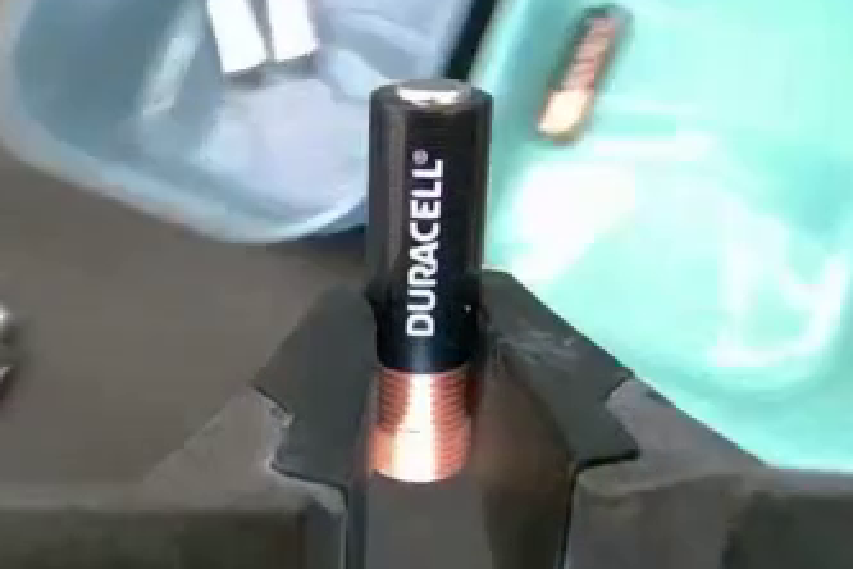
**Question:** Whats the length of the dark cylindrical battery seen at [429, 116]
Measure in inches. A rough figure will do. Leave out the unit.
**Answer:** 2

